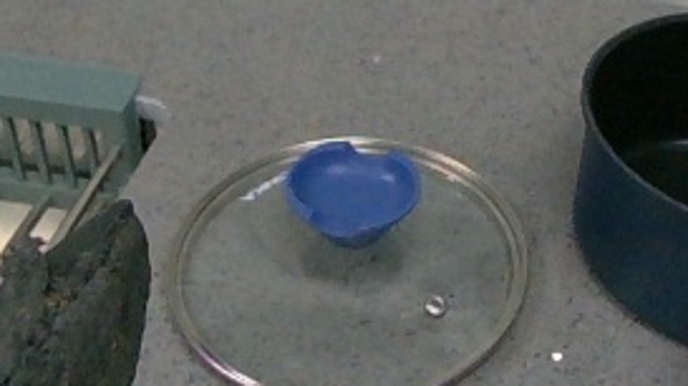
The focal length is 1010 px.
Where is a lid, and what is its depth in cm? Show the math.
Location: (369, 311)
Opposite edges: (172, 276), (525, 276)
Apparent size = 525 − 172 = 353 px
Actual size ≈ 16.5 cm
Depth = focal length × actual size ÷ apparent size = 1010 × 16.5 ÷ 353 = 47.2 cm
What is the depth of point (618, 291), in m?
0.47
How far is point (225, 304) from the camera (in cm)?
45.7
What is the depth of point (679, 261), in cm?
42.2
